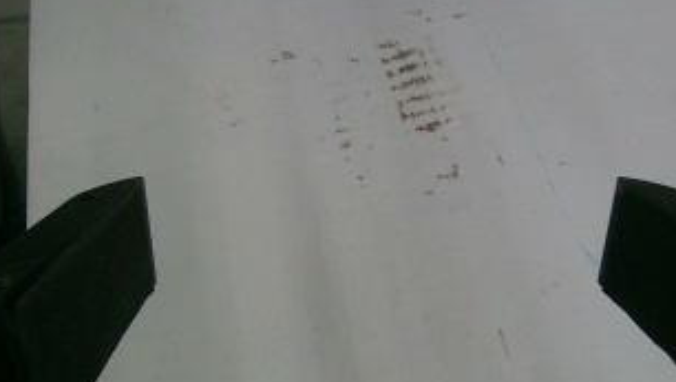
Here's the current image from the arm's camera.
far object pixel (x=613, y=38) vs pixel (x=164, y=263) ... Pixel (x=613, y=38)
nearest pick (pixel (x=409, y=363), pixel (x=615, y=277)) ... Pixel (x=615, y=277)
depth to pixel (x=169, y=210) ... 27.0 cm
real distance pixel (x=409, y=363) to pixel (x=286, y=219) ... 10.0 cm
